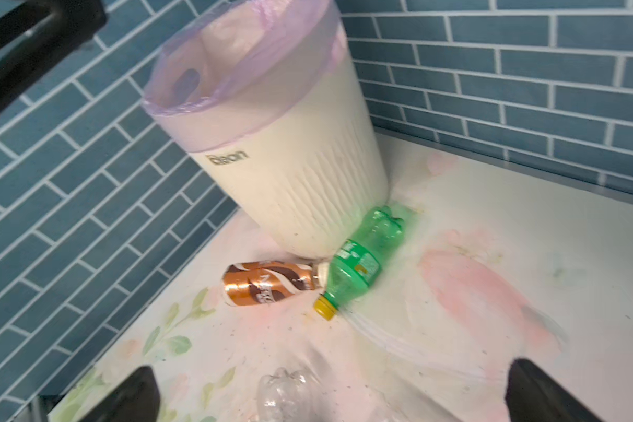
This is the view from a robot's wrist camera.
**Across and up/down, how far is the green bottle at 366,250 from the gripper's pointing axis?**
Shift 5.5 centimetres to the right and 19.9 centimetres down.

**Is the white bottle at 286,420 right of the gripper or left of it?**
From what I can see, left.

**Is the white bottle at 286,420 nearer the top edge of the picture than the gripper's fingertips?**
No.

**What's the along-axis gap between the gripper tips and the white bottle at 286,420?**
Something like 16.7 centimetres.

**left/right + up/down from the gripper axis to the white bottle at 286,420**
In the end effector's frame, pointing the fingers straight at the white bottle at 286,420 calls for a shift of 4.2 centimetres to the left and 29.6 centimetres down.

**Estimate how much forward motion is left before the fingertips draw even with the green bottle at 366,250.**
About 31.2 centimetres, forward only.

